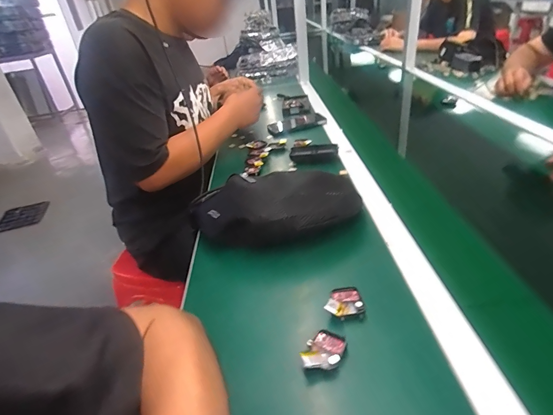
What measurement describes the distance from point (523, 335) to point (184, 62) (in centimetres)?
117.5

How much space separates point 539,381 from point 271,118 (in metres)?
1.038

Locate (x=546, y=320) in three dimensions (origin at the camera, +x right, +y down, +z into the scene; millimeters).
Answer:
(742, 311, 917)

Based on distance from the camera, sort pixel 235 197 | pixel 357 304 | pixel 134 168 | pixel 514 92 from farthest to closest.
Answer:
pixel 514 92, pixel 134 168, pixel 235 197, pixel 357 304

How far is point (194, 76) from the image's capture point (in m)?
0.809

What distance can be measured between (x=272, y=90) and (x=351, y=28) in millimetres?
1250

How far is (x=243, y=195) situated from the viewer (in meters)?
0.494

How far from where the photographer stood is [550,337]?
88.8cm

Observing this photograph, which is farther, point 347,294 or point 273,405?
point 273,405

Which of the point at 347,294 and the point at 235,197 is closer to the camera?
the point at 347,294

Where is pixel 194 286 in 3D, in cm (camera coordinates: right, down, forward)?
(-13.1, 12.5, 53.3)

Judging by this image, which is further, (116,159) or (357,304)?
(116,159)

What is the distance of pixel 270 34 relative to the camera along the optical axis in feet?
7.321

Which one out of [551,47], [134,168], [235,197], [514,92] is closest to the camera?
[235,197]

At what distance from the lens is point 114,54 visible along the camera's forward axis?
0.624 metres

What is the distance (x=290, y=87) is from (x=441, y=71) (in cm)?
61.8

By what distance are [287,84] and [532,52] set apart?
34.83 inches

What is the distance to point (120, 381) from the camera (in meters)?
0.230

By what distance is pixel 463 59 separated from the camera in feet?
4.247

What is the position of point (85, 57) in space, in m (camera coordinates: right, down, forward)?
(-0.354, -0.278, 0.618)

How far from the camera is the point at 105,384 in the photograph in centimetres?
22.0

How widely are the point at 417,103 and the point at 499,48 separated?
0.795 metres

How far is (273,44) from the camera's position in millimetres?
2235
